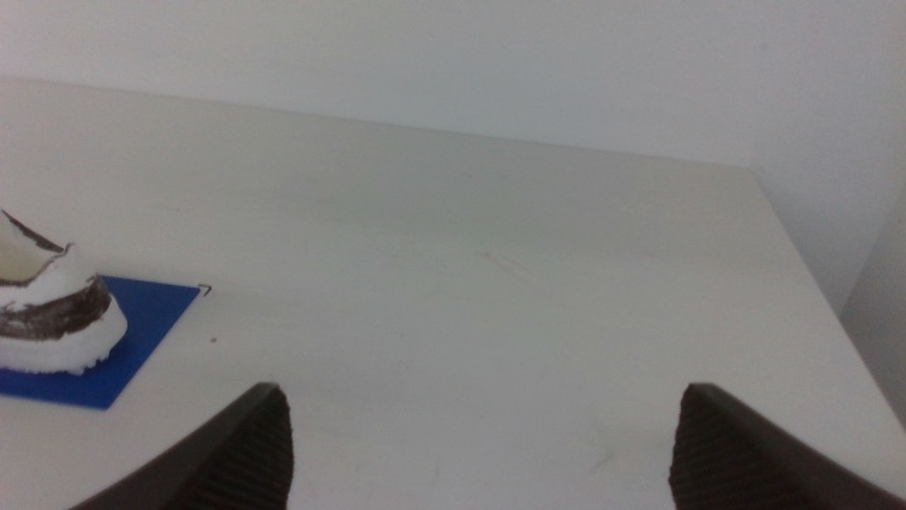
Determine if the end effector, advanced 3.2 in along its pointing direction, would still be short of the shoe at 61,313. Yes.
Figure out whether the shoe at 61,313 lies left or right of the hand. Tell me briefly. Left, as far as I can tell.
